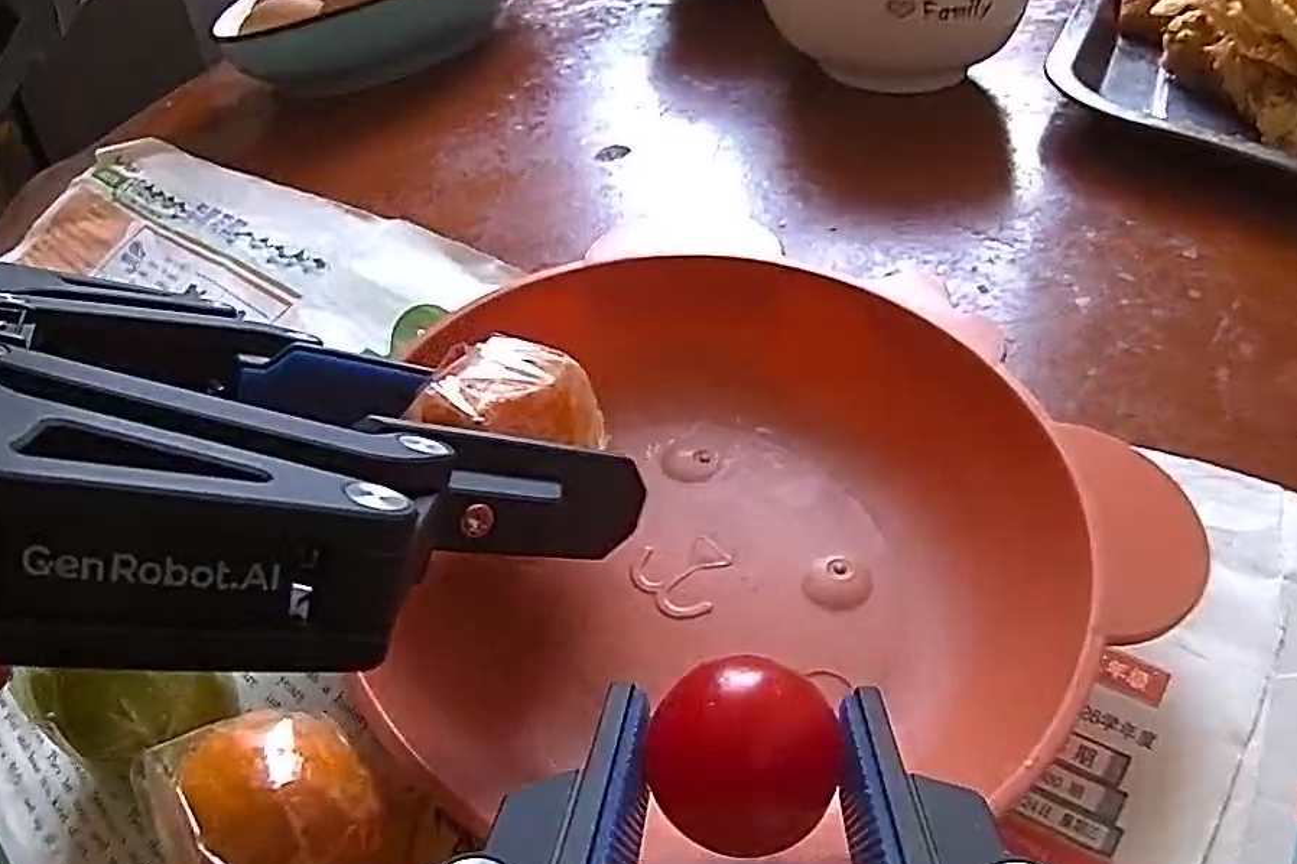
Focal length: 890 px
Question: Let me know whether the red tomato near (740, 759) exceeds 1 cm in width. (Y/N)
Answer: Y

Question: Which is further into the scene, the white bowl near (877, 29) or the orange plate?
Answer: the white bowl

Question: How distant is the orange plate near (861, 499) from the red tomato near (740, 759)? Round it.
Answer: approximately 9 cm

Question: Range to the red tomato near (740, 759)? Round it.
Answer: approximately 11 cm

